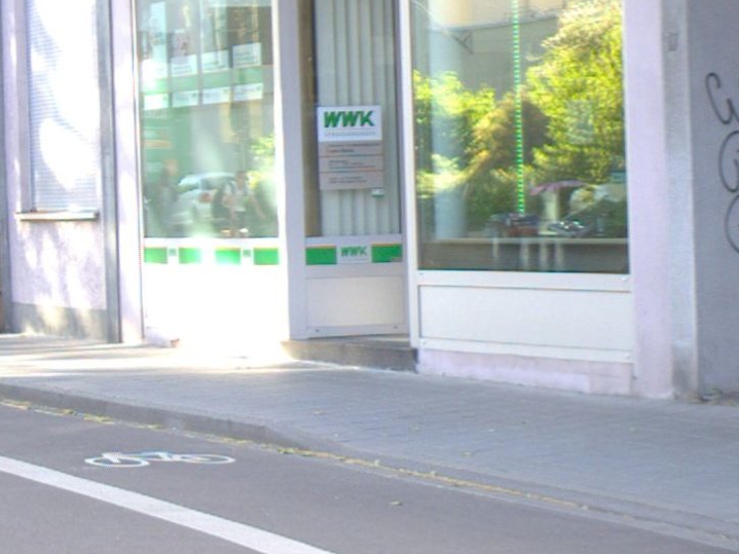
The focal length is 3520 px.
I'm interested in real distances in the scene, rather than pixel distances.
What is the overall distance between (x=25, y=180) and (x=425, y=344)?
9.24 metres

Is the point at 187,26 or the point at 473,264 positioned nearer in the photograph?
the point at 473,264

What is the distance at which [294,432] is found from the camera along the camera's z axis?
19.6m

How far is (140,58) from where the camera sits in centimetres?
2901

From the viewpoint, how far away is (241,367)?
77.5ft

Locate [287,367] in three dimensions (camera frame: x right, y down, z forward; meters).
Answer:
(-0.54, 0.59, 23.31)

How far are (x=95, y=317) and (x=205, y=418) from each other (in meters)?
9.86

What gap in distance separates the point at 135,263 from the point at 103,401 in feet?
22.1

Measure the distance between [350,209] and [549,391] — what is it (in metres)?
5.58

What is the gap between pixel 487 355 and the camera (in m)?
22.7

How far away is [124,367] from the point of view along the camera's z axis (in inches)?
954

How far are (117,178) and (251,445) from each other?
11.6 meters

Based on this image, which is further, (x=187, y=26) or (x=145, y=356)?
(x=187, y=26)

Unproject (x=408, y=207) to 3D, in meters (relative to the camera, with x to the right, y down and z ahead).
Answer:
(0.29, -0.51, 25.84)

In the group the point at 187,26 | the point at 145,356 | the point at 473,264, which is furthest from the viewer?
the point at 187,26

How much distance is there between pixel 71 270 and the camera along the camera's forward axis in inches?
1233

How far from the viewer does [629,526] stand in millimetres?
14514

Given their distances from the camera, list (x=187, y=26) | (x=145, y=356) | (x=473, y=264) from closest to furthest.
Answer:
(x=473, y=264) < (x=145, y=356) < (x=187, y=26)

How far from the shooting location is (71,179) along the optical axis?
31549 mm

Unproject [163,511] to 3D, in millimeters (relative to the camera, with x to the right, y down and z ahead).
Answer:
(-886, 1008, 15209)

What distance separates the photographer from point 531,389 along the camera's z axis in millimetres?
20596

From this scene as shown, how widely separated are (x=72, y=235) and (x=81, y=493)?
50.1 feet
